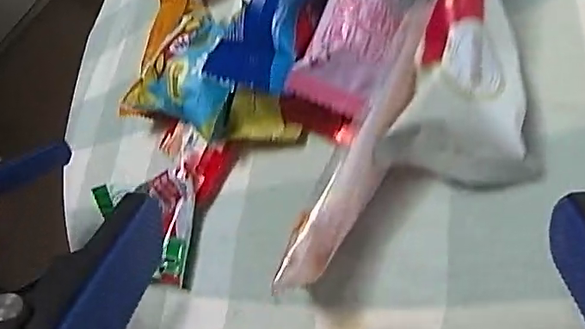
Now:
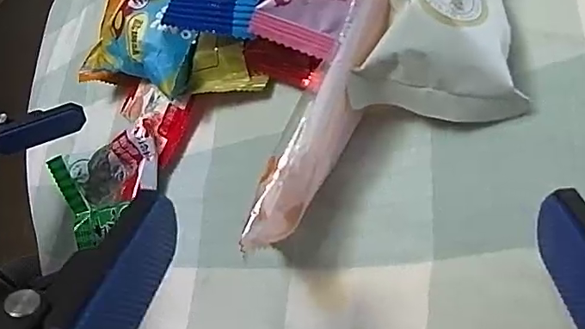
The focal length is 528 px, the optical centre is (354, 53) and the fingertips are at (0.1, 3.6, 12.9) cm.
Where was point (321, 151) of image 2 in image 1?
[348, 204]
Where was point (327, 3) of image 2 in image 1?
[358, 64]
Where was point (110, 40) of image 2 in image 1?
[151, 80]
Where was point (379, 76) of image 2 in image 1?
[404, 140]
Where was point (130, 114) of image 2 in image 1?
[169, 151]
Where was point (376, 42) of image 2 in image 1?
[401, 110]
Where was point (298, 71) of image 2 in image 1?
[330, 124]
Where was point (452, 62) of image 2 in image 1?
[469, 132]
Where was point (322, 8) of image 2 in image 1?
[353, 68]
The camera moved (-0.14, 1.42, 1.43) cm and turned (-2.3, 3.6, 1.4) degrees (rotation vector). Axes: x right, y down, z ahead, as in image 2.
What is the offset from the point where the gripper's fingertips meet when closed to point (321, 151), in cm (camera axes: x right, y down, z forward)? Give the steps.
In image 1: (348, 204)
Lens distortion: too large to triangulate
Depth by eye ≈ 15.8 cm
Right of the camera = (x − centre x) × depth / focal length = (321 − 354) × 15.8 / 528 = -1.0 cm
Down from the camera = (y − centre y) × depth / focal length = (151 − 53) × 15.8 / 528 = 2.9 cm
From the fingertips = (right, down, depth) − fingertips = (-1.0, 2.9, 15.8) − (0.1, 3.6, 12.9) = (-1.1, -0.7, 2.9) cm
If I closed now, would that point be between the fingertips? no
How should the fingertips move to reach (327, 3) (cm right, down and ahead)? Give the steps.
In image 1: (358, 64)
Lens distortion: small
Without the rotation = (358, 64) rotated by (2.3, -3.6, -1.4) degrees = (325, 43)
Parallax in y = 43 − 3 = 40 px
Pixels from centre = 43 − 53 = -10 px
Depth = (focal length × move down − pixels from centre × move ahead) / parallax = (528 × 1.42 − (-10) × 1.43) / 40 = (749.76 − (-14.3)) / 40 = 764.06 / 40 = 19.1 cm
Right of the camera = (x − centre x) × depth / focal length = (327 − 354) × 19.1 / 528 = -1.0 cm
Down from the camera = (y − centre y) × depth / focal length = (3 − 53) × 19.1 / 528 = -1.8 cm
From the fingertips = (right, down, depth) − fingertips = (-1.0, -1.8, 19.1) − (0.1, 3.6, 12.9) = (-1.1, -5.4, 6.2) cm
If I closed now, would that point be between the fingertips? no
